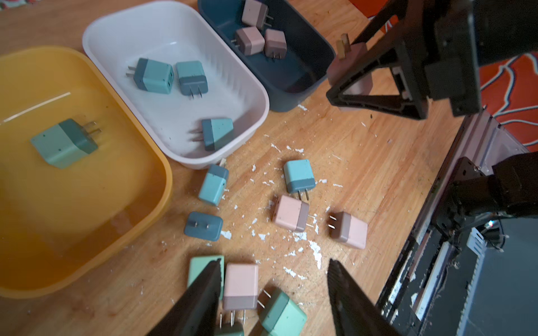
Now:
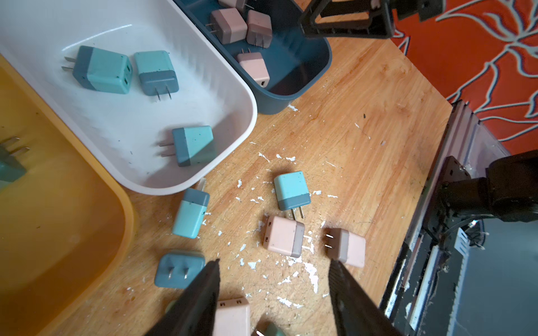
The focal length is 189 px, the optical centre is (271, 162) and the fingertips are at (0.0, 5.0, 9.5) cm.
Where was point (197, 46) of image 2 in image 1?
[223, 56]
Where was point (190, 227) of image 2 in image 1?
[212, 194]
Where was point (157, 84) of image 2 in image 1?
[192, 85]
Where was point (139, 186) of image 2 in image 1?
[177, 156]
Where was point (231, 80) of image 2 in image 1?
[249, 81]
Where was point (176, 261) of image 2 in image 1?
[200, 218]
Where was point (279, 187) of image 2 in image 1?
[288, 171]
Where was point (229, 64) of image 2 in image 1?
[248, 68]
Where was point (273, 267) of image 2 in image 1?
[280, 241]
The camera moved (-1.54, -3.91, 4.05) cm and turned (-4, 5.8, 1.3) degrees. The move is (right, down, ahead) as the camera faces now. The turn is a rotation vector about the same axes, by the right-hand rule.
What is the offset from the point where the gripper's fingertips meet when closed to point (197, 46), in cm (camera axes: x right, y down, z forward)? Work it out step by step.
Match in image 1: (223, 56)
Lens distortion: small, but non-square pixels can throw off triangulation
Depth: about 24.3 cm
Right of the camera: about -9.6 cm
Down from the camera: about -14.0 cm
From the fingertips = (right, down, depth) - fingertips = (-9.6, -14.0, 24.3) - (0.0, 5.0, 9.5) = (-9.6, -19.0, 14.8) cm
Would closing now pinch that exact spot? no
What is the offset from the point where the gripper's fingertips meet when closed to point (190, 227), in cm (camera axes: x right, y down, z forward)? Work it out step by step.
Match in image 1: (212, 194)
Lens distortion: small
Without the rotation = (212, 194) rotated by (4, -5.8, -1.3) degrees = (192, 183)
Shift in y = 183 - 227 = -44 px
Pixels from centre = 183 - 162 = 21 px
Depth = (focal length * move down - pixels from centre * move ahead) / shift = (189 * (-3.91) - 21 * 4.05) / (-44) = (-738.99 - 85.05) / (-44) = -824.04 / (-44) = 18.7 cm
Right of the camera: about -8.1 cm
Down from the camera: about 6.1 cm
From the fingertips = (right, down, depth) - fingertips = (-8.1, 6.1, 18.7) - (0.0, 5.0, 9.5) = (-8.1, 1.1, 9.2) cm
Would closing now pinch that exact spot? no
